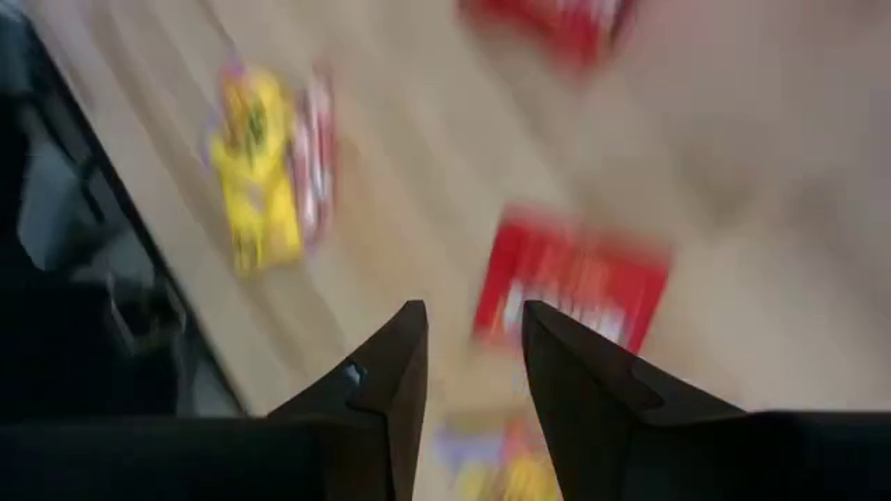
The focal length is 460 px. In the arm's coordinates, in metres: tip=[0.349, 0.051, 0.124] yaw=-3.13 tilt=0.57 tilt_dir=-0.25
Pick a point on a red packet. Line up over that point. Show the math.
Red packet: at (561, 265)
Going straight down, the gripper lands at: (607, 238)
Offset right in the picture ≈ -0.019 m
Offset up in the picture ≈ -0.015 m
Picture right, in the arm's axes = (cos(yaw), sin(yaw)) = (cos(-3.13), sin(-3.13)) = (-1.000, -0.012)
Picture up, in the arm's axes = (-sin(yaw), cos(yaw)) = (0.012, -1.000)
Move = offset right * picture right + offset up * picture up = -0.019 * (-1.000, -0.012) + (-0.015) * (0.012, -1.000) = (0.019, 0.015) m
New position = tip + move = (0.349, 0.051) + (0.019, 0.015) = (0.368, 0.066) m
Length of the move = sqrt(0.019^2 + 0.015^2) = 0.024 m
Lined up before moving (within 0.02 m)? 0.024 >= 0.02, so no
